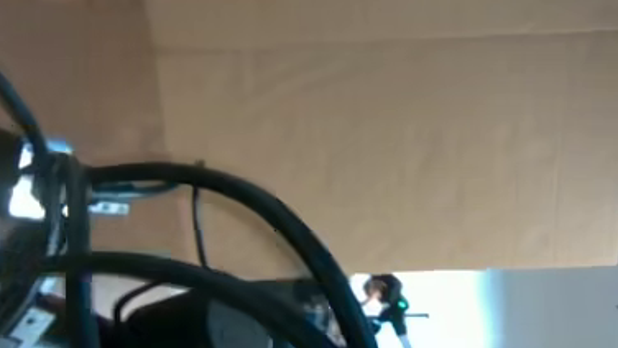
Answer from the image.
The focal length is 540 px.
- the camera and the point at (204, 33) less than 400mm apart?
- No
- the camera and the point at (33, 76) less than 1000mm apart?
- Yes
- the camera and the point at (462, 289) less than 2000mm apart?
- No
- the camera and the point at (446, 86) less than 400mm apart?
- No
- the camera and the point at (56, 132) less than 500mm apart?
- No
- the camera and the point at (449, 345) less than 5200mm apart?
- Yes
